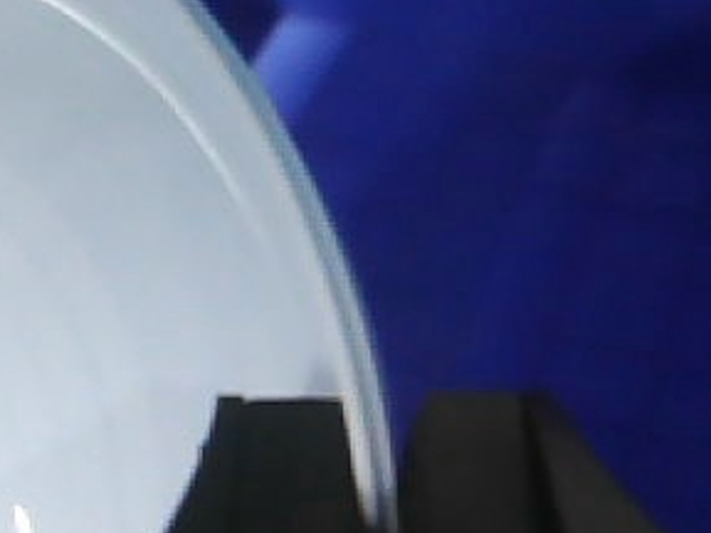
Input: So is the point at (709, 112) further from the camera than 20 cm, would you say? (Y/N)
Output: Y
Input: I want to know how far the point at (25, 77) is from the camera. Roughly is fine.
Output: 15 cm
Input: How far does the camera sit from the point at (109, 267)? Roughly is fine.
Output: 15 cm
Input: From where the camera stands, is the point at (270, 127) or the point at (38, 361) closer?
Output: the point at (270, 127)
Input: How far is it from the point at (38, 361) over to the point at (480, 144)? Roughly is fine.
Output: 35 cm
Input: Please tell me the depth of the point at (480, 144) as seen from the camera. Roughly is fine.
Output: 49 cm
